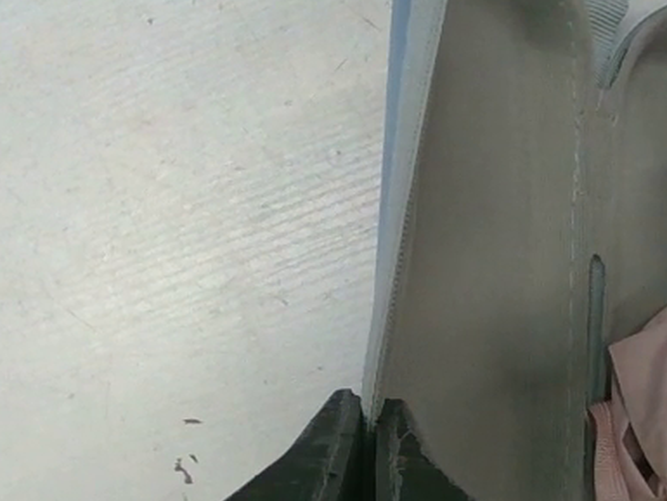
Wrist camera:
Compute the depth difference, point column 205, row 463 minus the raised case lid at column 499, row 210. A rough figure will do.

Roughly 46 millimeters farther from the camera.

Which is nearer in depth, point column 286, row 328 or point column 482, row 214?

Point column 482, row 214, by the look of it.

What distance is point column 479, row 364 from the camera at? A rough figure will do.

Looks like 183 millimeters.

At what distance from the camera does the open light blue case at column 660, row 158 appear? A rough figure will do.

That's 226 millimeters.

